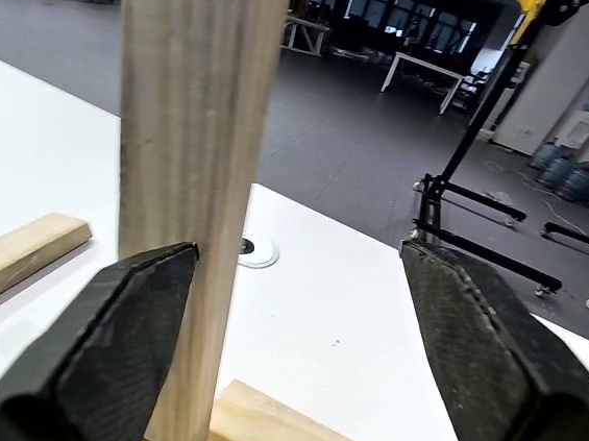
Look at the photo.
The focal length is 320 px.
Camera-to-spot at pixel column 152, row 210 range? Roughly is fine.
10 centimetres

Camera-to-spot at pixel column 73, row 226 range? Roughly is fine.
28 centimetres

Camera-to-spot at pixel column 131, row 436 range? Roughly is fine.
6 centimetres

